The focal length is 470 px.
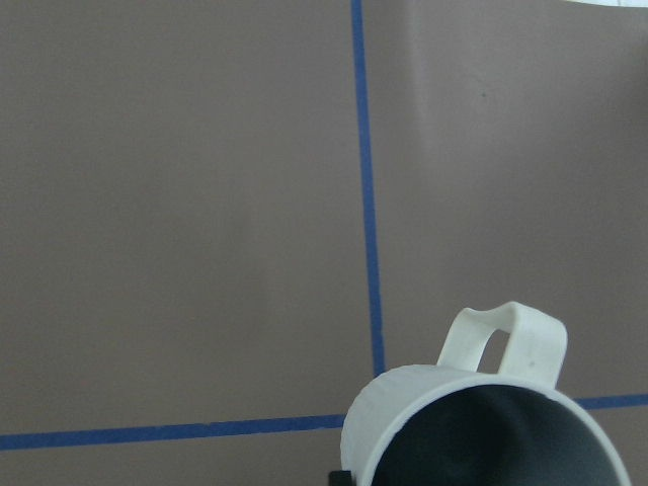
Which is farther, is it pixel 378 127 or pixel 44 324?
pixel 378 127

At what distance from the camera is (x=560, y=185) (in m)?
0.438

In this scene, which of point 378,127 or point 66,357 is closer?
point 66,357

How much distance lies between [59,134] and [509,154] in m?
0.383

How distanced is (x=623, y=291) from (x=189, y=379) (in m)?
0.385

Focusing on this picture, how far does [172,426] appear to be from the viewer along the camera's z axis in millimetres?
340

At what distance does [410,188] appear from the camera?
41.0cm

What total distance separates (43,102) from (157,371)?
0.226 meters

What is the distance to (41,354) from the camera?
33.3 cm

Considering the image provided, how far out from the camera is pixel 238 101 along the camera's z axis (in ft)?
1.298

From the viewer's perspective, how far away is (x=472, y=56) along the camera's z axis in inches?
17.60

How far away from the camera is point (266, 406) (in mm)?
354

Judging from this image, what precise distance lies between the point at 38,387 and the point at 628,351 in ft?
1.572

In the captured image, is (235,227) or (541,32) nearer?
(235,227)

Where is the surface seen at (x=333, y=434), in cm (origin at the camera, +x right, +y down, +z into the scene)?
(0.7, 14.4, 35.9)

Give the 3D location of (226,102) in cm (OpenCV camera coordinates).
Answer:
(-8.2, -12.0, 39.4)

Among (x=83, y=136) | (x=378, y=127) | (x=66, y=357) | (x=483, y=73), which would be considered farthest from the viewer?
(x=483, y=73)

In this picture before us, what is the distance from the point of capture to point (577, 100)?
460mm

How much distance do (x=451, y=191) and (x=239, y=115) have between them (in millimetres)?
194

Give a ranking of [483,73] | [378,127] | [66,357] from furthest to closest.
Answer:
[483,73] → [378,127] → [66,357]

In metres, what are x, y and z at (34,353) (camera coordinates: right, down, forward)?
(-0.205, 0.077, 0.332)

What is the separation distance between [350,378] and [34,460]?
0.229 meters

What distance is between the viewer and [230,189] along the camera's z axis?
38.0cm
